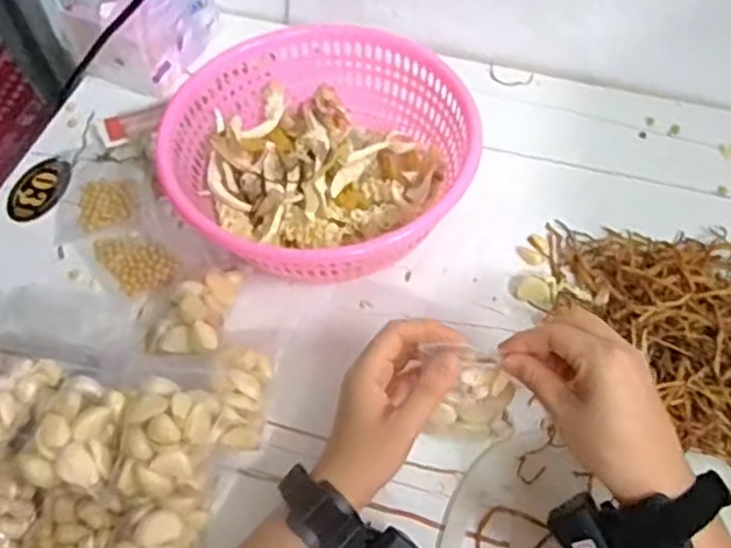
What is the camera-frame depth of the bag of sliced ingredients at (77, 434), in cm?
47.5
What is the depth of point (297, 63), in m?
0.543
